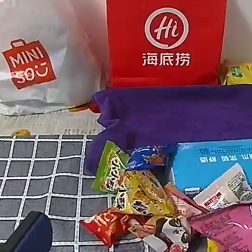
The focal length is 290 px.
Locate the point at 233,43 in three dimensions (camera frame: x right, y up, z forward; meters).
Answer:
(0.260, 0.206, 0.652)

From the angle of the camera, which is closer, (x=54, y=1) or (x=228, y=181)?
(x=228, y=181)

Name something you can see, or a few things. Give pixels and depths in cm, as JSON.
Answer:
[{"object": "panda-print packet", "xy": [173, 235], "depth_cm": 28.8}, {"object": "purple towel", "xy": [201, 116], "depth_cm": 53.8}, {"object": "large pink packet", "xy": [232, 231], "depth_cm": 25.9}, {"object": "yellow packet", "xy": [145, 193], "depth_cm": 28.6}, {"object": "white sachet", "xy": [224, 189], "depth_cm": 31.7}, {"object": "red packet", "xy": [103, 224], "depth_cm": 33.0}]

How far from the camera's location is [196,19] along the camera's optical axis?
1.685 feet

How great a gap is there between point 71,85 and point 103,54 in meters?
0.140

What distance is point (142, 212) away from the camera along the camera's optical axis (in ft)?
0.968

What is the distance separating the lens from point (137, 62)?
57.3 centimetres

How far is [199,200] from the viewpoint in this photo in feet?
1.060

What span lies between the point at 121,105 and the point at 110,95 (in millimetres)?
29

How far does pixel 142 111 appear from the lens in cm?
55.8

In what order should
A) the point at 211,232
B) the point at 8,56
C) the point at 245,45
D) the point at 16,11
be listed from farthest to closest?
the point at 245,45, the point at 8,56, the point at 16,11, the point at 211,232

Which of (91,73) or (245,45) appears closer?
(91,73)

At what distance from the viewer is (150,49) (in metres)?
0.555

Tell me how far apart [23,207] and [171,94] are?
0.359 m

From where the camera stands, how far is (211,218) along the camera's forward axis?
0.274 meters

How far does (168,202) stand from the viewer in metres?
0.293

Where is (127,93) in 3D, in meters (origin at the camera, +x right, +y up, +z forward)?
(0.002, 0.064, 0.573)

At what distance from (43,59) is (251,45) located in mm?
493
